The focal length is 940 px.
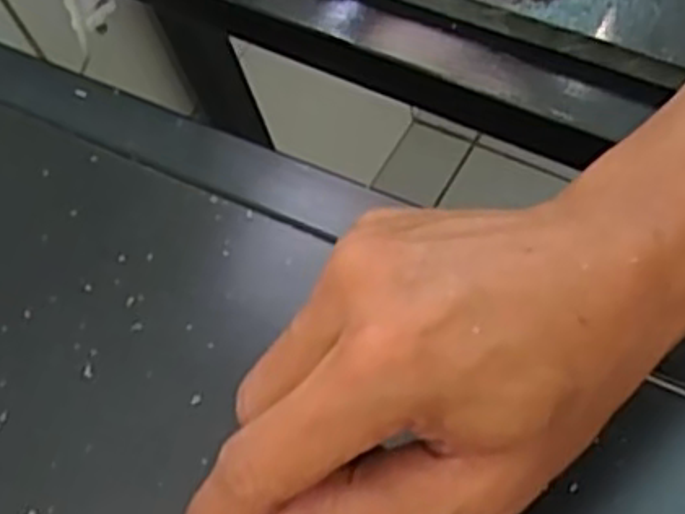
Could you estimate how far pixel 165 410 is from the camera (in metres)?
0.412

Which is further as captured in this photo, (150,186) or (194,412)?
(150,186)

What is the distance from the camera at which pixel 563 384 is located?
252 mm

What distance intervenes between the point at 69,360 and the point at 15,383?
0.076 feet

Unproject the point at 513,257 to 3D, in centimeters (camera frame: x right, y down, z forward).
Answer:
(4.9, 0.0, 26.6)

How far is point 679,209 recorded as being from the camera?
0.893ft

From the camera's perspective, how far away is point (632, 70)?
38.2 centimetres

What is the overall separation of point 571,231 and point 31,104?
0.333 m

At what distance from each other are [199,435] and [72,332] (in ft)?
0.261

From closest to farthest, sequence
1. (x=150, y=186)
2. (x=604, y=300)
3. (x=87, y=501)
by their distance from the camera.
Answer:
(x=604, y=300)
(x=87, y=501)
(x=150, y=186)

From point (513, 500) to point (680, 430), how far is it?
0.136 metres

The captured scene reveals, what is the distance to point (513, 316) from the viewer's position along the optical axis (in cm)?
25.1

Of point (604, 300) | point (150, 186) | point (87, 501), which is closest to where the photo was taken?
point (604, 300)

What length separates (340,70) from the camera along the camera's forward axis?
1.458 feet

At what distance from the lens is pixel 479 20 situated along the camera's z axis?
407mm

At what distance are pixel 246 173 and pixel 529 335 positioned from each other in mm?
236

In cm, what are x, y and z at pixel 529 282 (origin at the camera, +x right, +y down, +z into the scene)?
(5.2, 0.7, 25.7)

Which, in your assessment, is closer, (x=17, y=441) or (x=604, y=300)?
(x=604, y=300)

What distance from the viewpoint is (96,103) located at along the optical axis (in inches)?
19.54

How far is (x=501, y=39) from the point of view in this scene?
16.11 inches

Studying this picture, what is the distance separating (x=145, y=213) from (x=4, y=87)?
0.409 ft

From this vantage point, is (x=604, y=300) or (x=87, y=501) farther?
(x=87, y=501)

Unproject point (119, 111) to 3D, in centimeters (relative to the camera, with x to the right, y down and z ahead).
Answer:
(-11.4, -7.6, 49.2)
